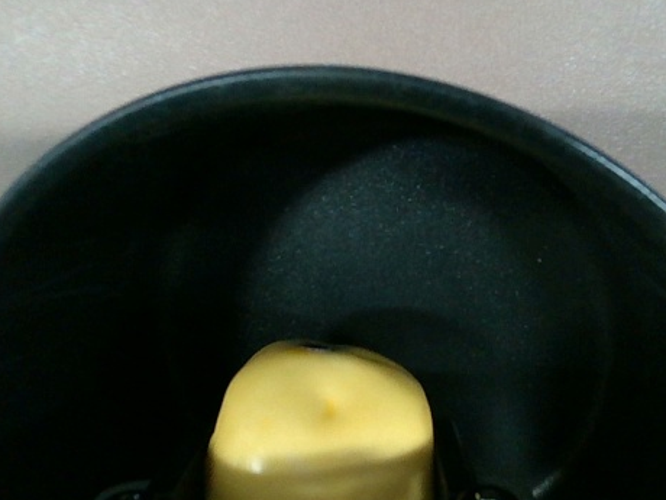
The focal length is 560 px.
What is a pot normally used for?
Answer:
Cooking food
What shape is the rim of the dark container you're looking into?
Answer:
The rim is round, curving in a wide arc.
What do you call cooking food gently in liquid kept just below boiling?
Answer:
Simmering
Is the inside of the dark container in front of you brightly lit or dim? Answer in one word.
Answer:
Dim
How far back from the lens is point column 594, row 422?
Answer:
Estimated at 175 millimeters.
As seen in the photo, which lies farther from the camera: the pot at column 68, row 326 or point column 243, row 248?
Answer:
Looks like point column 243, row 248.
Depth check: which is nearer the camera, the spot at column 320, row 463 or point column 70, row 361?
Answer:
The spot at column 320, row 463, by the look of it.
